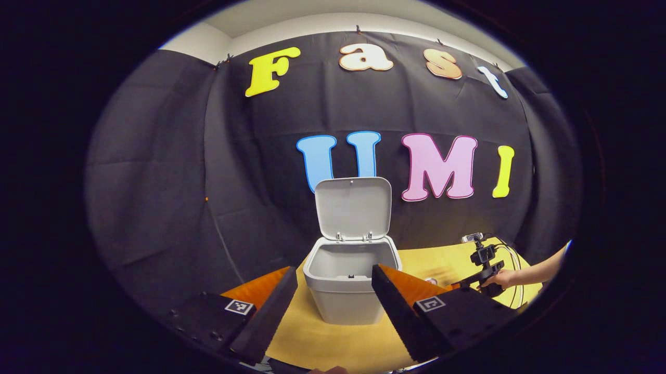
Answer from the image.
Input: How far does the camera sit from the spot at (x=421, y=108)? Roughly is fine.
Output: about 51cm
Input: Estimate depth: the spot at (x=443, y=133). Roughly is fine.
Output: about 52cm
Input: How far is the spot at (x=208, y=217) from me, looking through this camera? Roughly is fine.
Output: about 64cm
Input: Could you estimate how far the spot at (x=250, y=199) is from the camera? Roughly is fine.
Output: about 77cm
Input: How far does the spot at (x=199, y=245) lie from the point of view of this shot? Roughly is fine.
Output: about 57cm
